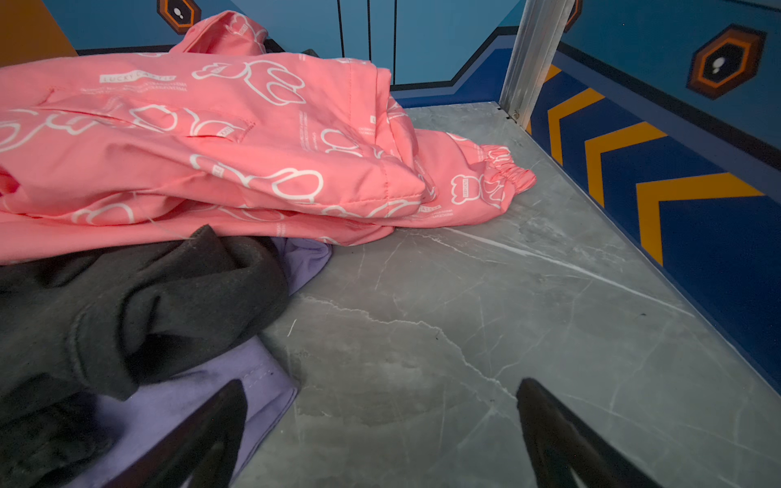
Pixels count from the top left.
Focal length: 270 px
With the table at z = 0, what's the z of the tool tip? About 0.073 m
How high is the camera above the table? About 0.177 m
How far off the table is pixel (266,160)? About 0.097 m
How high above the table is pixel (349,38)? About 0.072 m
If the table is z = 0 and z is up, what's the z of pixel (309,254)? About 0.019 m
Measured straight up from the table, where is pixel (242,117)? About 0.100 m
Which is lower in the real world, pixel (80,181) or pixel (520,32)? Pixel (520,32)
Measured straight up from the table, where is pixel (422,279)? About 0.000 m
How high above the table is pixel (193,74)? About 0.114 m
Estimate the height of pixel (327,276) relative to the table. About 0.000 m
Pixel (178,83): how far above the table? About 0.113 m
